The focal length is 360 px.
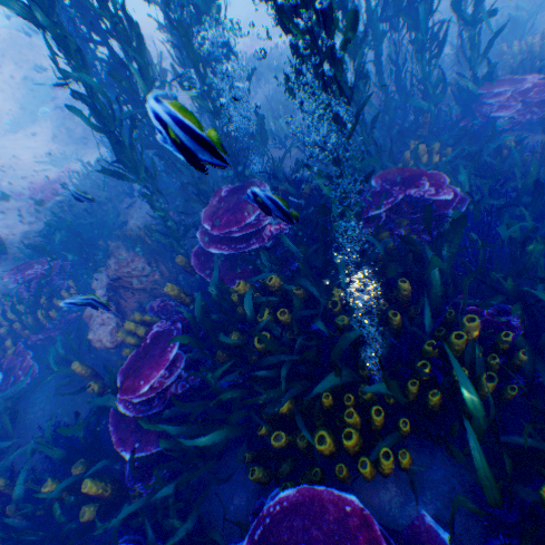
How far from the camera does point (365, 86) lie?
529 cm

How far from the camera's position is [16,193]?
14.3m

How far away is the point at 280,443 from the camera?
3384 millimetres

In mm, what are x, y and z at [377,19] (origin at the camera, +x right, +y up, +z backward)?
(1930, 4686, -6656)

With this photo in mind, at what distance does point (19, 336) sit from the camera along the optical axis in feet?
24.2

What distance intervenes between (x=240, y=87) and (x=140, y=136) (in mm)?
9733

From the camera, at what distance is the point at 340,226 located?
391cm

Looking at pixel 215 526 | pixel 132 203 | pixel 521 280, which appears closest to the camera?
pixel 215 526

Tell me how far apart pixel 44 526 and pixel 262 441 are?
319 centimetres

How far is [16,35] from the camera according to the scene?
21754 millimetres

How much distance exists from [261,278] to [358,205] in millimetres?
1451

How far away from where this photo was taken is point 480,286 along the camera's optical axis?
4372 mm

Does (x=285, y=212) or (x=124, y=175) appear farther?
(x=124, y=175)

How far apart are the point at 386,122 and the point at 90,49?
6310 mm

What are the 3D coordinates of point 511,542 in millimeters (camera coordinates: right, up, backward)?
(1688, -1912, -2570)

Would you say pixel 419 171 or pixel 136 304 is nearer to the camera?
pixel 419 171

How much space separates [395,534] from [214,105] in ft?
19.2

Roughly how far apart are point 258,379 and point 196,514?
1.45 meters

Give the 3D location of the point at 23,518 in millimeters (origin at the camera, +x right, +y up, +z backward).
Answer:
(-3149, -3114, -4432)

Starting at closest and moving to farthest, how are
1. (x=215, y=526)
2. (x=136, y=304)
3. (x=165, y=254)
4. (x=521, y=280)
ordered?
1. (x=215, y=526)
2. (x=521, y=280)
3. (x=136, y=304)
4. (x=165, y=254)

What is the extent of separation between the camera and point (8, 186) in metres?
14.9

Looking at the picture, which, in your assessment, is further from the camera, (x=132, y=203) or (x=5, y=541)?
(x=132, y=203)

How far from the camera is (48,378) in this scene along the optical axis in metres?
6.45
